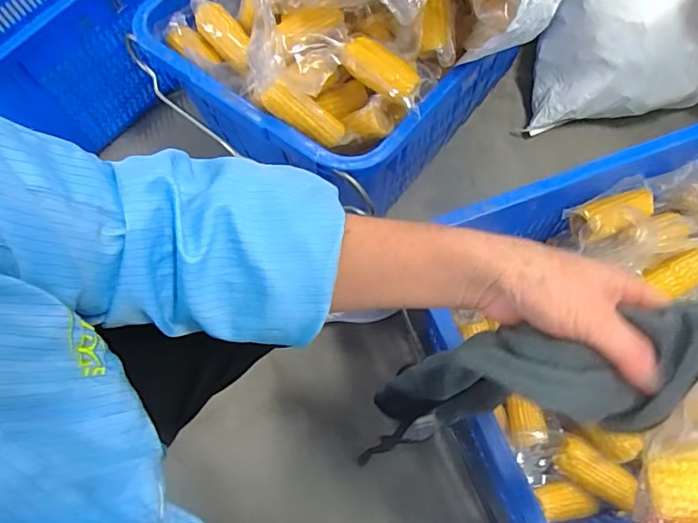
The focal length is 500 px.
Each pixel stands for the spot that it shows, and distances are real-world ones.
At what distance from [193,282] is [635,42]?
2.829 feet

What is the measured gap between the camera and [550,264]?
0.964ft

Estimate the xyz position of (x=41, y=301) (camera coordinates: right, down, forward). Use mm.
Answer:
(-140, 18, 239)

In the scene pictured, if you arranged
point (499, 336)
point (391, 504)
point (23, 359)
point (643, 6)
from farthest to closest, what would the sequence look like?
point (643, 6), point (391, 504), point (499, 336), point (23, 359)

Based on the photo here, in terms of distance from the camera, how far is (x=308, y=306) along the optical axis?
321mm

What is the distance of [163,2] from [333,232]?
57.4 cm

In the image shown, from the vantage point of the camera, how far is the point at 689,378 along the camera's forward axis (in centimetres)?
26.8

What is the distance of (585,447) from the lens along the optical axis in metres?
0.668

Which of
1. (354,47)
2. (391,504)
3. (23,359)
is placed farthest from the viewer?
(391,504)

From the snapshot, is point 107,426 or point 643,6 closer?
point 107,426

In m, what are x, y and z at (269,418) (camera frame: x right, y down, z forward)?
(-0.121, 0.241, 0.783)

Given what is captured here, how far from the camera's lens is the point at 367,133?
655 millimetres

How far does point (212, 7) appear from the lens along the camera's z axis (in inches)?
26.78

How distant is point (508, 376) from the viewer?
299mm

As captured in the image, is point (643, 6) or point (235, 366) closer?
point (235, 366)

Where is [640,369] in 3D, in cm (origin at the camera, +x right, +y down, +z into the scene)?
(16.9, 6.2, 28.4)

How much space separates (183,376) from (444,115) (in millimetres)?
514

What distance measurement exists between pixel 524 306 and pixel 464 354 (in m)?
0.051

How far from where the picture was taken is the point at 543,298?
29.1 cm

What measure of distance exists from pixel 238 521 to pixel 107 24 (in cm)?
75.9

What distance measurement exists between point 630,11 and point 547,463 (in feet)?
2.430

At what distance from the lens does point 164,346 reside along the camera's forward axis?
0.449 meters

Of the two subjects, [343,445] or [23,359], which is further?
[343,445]
